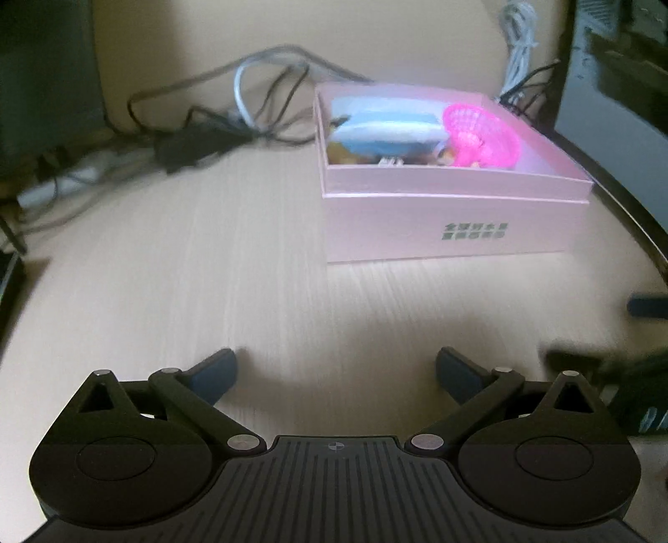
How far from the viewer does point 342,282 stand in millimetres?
172

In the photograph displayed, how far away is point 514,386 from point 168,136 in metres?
0.335

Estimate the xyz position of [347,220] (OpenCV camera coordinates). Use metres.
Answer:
(0.002, -0.031, 0.155)

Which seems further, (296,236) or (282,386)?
(296,236)

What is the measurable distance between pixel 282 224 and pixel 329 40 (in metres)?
0.219

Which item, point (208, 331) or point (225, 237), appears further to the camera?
point (225, 237)

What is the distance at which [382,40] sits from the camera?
261mm

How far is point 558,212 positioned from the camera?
163 mm

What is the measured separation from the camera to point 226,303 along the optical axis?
16.1 centimetres

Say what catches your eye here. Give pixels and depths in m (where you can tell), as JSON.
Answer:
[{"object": "blue-and-white packet", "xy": [388, 130], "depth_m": 0.187}, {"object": "pink box", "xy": [455, 217], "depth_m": 0.159}, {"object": "pink plastic scoop net", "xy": [480, 136]}, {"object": "bare wooden bench", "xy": [175, 267], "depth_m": 0.178}]

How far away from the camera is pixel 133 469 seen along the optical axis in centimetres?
4.5

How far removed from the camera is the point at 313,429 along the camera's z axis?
120mm

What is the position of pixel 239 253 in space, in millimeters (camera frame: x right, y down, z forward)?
(-64, -19, 186)

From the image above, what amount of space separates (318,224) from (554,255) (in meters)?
0.173

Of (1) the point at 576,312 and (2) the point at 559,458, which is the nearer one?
(2) the point at 559,458

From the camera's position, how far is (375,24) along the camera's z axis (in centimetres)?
24.6

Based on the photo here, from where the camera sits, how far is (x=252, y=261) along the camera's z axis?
18.2 centimetres

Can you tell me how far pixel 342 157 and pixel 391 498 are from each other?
0.676ft
